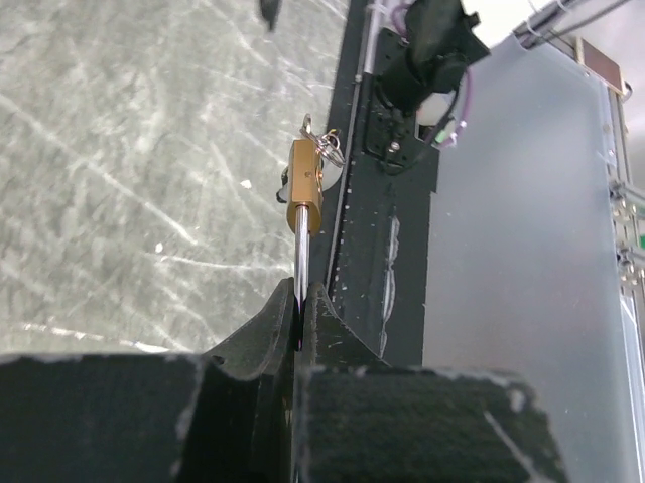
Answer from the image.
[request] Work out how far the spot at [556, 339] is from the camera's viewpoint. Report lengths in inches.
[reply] 21.0
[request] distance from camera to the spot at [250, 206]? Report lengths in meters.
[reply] 0.395
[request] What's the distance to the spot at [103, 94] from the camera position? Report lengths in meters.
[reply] 0.361
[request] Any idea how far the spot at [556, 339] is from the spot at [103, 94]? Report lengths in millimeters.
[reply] 612
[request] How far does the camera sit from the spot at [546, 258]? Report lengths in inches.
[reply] 22.3
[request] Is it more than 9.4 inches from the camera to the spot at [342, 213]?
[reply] Yes
